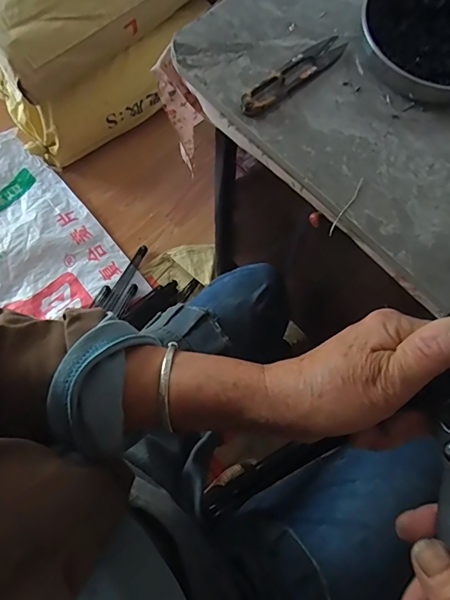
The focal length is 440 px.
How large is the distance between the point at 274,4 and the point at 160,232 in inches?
32.56

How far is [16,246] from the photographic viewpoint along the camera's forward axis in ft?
3.819

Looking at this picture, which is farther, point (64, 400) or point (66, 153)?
point (66, 153)

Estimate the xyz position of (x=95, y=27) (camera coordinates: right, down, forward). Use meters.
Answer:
(-0.304, -0.640, 1.037)

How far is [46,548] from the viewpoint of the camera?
0.196m

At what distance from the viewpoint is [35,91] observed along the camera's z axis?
3.337ft

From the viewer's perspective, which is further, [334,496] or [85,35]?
[85,35]

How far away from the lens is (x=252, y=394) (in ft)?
0.794

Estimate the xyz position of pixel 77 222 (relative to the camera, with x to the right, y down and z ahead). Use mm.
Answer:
(-403, -211, 1203)

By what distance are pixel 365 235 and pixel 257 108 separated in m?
0.141

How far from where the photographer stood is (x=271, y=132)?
1.222 feet

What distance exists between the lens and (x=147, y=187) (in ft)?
4.096

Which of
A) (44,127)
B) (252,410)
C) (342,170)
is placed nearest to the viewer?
(252,410)

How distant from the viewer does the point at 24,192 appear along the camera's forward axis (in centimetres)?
124.8

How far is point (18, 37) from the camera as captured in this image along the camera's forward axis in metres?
0.961

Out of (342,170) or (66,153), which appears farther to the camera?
(66,153)

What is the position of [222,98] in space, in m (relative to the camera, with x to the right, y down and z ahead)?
(-0.002, -0.176, 0.385)

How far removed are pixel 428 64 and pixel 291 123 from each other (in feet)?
0.428

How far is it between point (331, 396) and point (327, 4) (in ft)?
1.272

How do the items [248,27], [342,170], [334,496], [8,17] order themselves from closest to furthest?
[342,170] → [248,27] → [334,496] → [8,17]

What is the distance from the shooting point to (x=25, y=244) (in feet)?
3.834

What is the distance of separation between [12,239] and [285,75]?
1000 mm

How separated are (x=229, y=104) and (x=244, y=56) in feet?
0.175
